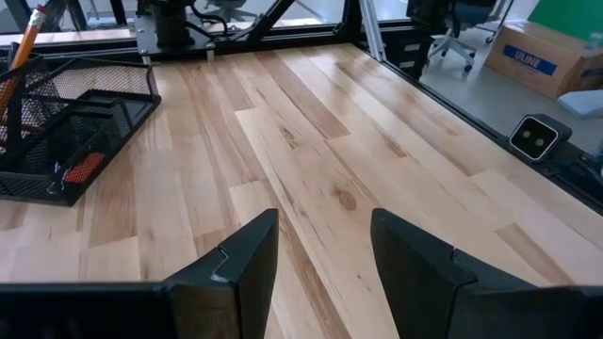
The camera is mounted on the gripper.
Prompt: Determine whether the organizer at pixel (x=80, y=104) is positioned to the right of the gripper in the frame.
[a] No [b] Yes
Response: [a]

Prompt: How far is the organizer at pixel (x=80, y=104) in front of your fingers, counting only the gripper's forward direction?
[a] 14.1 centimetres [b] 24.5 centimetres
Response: [b]

